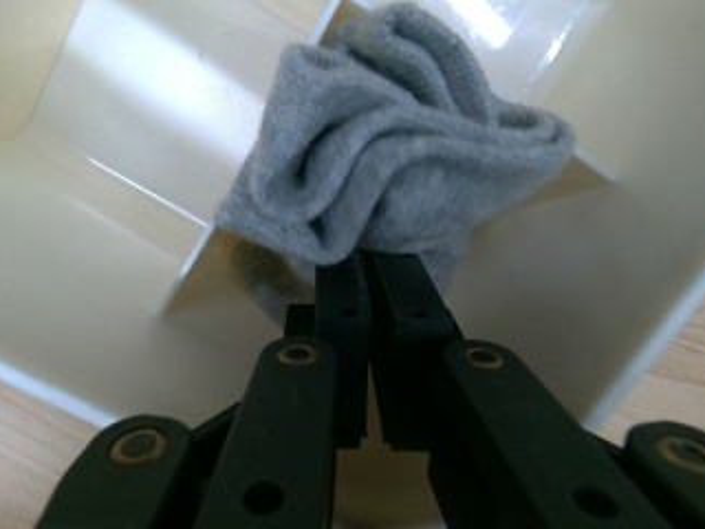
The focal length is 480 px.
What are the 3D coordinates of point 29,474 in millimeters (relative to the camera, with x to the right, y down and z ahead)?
(-105, 69, 149)

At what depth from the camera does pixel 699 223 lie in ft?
0.223

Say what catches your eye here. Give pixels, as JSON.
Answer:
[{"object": "grey cloth", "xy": [395, 133]}]

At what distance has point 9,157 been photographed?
110 millimetres

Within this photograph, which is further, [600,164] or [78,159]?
[78,159]

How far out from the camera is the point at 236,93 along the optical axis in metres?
0.123

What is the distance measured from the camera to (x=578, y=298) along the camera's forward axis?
3.28 inches

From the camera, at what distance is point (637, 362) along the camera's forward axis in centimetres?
6.6

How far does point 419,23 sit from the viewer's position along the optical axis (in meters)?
0.082

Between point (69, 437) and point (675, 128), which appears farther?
point (69, 437)

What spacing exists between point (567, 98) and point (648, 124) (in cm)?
3.7

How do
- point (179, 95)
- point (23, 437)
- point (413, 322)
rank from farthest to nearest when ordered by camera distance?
1. point (23, 437)
2. point (179, 95)
3. point (413, 322)

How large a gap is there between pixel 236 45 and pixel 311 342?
8.7 centimetres

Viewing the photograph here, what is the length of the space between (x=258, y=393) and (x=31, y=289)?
0.152ft

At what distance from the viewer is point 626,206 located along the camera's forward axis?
83 mm

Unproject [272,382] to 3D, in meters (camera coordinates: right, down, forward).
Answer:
(-0.011, 0.016, 0.063)

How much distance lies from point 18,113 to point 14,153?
0.010 metres

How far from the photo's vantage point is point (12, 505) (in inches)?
5.98
